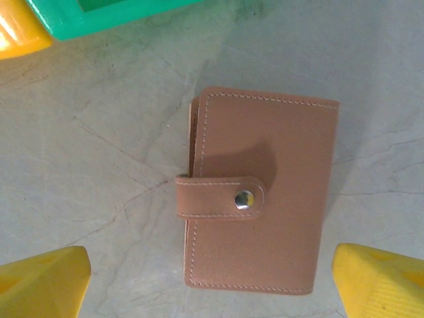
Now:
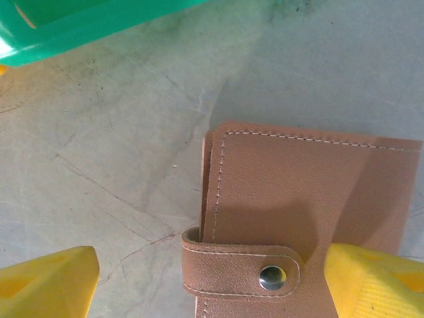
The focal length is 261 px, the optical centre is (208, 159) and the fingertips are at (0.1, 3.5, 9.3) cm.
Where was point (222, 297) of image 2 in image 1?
[207, 219]
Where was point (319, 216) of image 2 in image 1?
[276, 154]
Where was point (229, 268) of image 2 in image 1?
[212, 195]
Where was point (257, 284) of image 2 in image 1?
[233, 206]
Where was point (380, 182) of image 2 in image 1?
[315, 129]
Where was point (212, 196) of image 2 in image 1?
[199, 142]
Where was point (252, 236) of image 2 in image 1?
[229, 170]
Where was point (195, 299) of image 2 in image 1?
[187, 225]
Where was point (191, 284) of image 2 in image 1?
[184, 211]
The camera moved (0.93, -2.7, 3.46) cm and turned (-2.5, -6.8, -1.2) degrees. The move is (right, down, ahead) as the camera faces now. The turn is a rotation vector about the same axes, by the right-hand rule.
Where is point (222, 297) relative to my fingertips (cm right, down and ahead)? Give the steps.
In image 1: (207, 219)
Lens distortion: small
Without the rotation = (207, 219) rotated by (2.5, 6.8, 1.2) degrees = (237, 208)
Parallax in y = 208 - 297 = -89 px
Pixels from centre = 208 - 159 = 49 px
Depth = (focal length * move down - pixels from centre * move ahead) / parallax = (261 * (-2.7) - 49 * 3.46) / (-89) = (-704.7 - 169.54) / (-89) = -874.24 / (-89) = 9.8 cm
Right of the camera = (x - centre x) * depth / focal length = (222 - 208) * 9.8 / 261 = 0.5 cm
Down from the camera = (y - centre y) * depth / focal length = (297 - 159) * 9.8 / 261 = 5.2 cm
From the fingertips = (right, down, depth) - fingertips = (0.5, 5.2, 9.8) - (0.1, 3.5, 9.3) = (0.4, 1.7, 0.5) cm
Between the fingers? maybe
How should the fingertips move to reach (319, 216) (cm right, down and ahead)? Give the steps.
In image 1: (276, 154)
Lens distortion: small
Without the rotation = (276, 154) rotated by (2.5, 6.8, 1.2) degrees = (311, 144)
Parallax in y = 144 - 216 = -72 px
Pixels from centre = 144 - 159 = -15 px
Depth = (focal length * move down - pixels from centre * move ahead) / parallax = (261 * (-2.7) - (-15) * 3.46) / (-72) = (-704.7 - (-51.9)) / (-72) = -652.8 / (-72) = 9.1 cm
Right of the camera = (x - centre x) * depth / focal length = (319 - 208) * 9.1 / 261 = 3.9 cm
Down from the camera = (y - centre y) * depth / focal length = (216 - 159) * 9.1 / 261 = 2.0 cm
From the fingertips = (right, down, depth) - fingertips = (3.9, 2.0, 9.1) - (0.1, 3.5, 9.3) = (3.8, -1.5, -0.2) cm
Between the fingers? maybe
